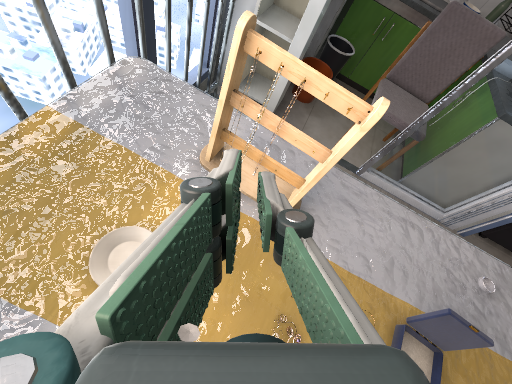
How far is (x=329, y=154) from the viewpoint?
0.41m

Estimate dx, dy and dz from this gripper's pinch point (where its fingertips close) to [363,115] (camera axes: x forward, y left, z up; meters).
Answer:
(0.158, -0.155, 0.111)

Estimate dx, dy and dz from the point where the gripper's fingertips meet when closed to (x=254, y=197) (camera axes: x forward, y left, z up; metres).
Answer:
(0.366, -0.002, -0.008)

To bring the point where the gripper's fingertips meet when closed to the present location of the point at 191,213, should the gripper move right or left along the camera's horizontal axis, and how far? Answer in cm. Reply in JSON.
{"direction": "left", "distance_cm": 2.0}

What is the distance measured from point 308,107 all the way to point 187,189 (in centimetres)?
207.8

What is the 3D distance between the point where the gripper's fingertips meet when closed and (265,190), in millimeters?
23

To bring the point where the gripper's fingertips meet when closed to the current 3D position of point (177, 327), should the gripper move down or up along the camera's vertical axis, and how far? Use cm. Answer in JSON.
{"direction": "down", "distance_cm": 4.5}

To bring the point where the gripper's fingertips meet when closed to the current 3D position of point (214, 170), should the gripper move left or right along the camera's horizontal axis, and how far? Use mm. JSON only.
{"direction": "left", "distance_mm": 22}

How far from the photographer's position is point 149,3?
2.762 ft

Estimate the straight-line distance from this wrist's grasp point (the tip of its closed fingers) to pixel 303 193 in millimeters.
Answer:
318

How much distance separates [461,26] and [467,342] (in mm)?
1691

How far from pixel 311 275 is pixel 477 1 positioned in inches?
119.03

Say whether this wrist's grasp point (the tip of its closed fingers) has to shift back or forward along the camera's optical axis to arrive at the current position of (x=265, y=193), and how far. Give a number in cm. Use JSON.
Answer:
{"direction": "back", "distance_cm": 2.3}

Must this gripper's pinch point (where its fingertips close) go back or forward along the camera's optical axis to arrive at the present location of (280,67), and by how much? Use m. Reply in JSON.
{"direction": "forward", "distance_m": 0.155}

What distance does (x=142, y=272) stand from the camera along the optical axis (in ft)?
0.21

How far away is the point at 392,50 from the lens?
1957mm

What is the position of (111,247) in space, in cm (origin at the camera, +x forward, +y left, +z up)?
(41.0, 24.7, -9.5)

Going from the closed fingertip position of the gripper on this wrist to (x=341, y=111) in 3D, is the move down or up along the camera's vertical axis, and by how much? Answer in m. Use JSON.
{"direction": "up", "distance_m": 0.120}

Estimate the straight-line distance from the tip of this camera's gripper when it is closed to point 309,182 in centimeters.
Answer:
29.4

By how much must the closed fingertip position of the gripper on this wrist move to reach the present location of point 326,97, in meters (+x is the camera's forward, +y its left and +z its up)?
(0.164, -0.105, 0.138)
